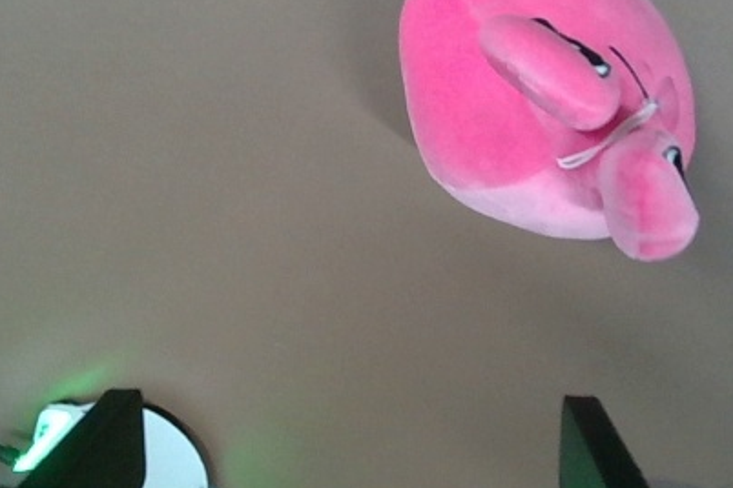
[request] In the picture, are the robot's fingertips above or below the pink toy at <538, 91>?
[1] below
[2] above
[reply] [1]
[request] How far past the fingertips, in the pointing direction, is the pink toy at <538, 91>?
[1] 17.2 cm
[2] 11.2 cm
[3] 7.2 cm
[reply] [2]
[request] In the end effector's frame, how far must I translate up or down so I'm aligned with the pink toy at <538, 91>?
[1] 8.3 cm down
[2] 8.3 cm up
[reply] [2]
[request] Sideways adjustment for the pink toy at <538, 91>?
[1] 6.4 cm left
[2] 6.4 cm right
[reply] [2]
